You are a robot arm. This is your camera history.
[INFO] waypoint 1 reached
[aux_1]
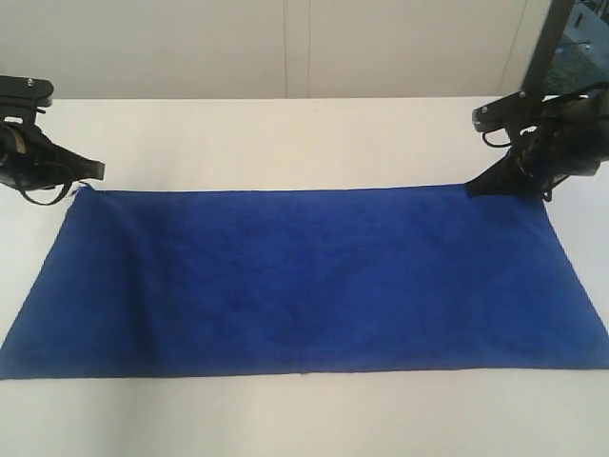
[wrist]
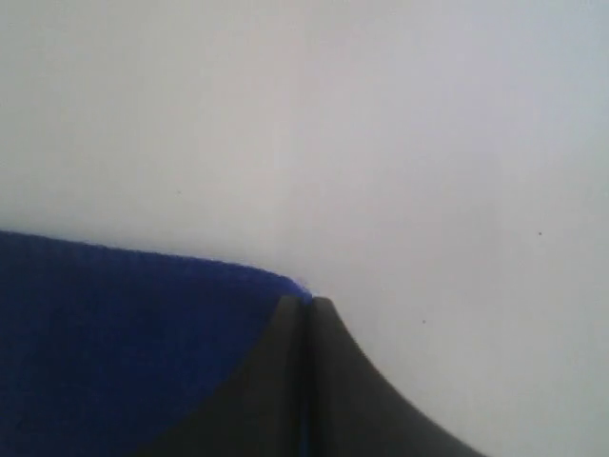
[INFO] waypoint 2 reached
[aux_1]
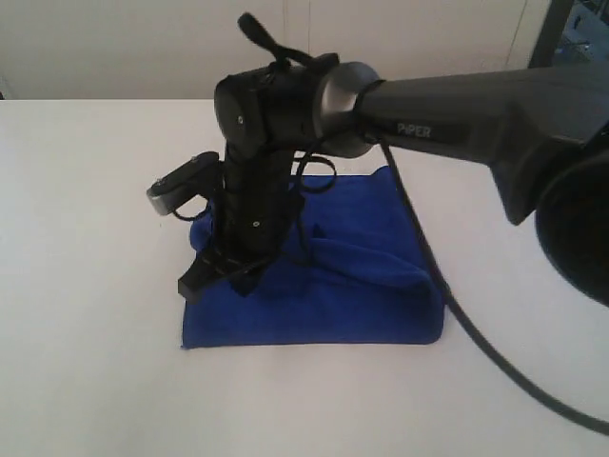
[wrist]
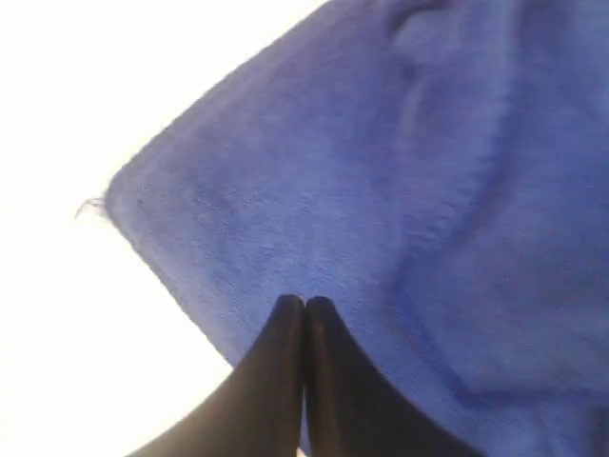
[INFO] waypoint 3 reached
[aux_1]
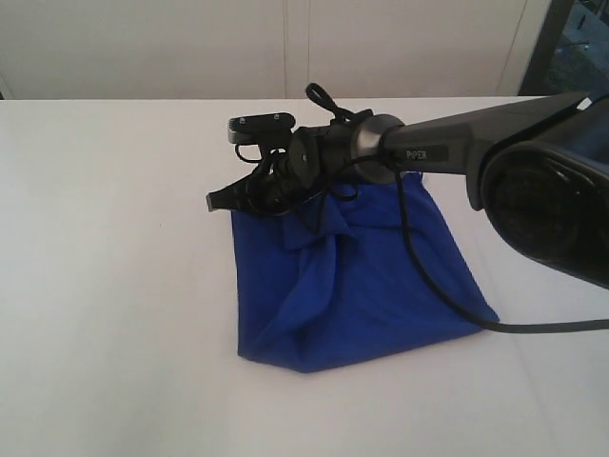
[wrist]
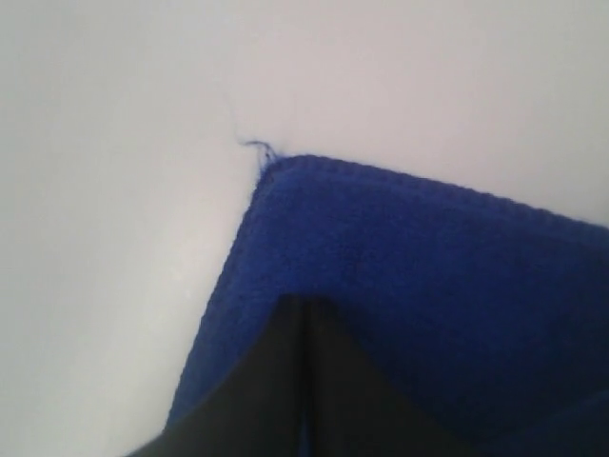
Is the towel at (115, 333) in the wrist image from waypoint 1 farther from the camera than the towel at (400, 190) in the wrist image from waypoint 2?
no
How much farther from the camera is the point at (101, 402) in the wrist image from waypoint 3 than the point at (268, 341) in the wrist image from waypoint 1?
3.3 centimeters
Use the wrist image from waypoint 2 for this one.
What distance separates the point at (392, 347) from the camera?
17.2 centimeters
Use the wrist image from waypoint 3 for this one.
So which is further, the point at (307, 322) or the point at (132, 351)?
the point at (132, 351)
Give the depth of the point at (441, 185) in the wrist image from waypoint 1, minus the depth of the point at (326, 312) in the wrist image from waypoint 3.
8.7 centimeters
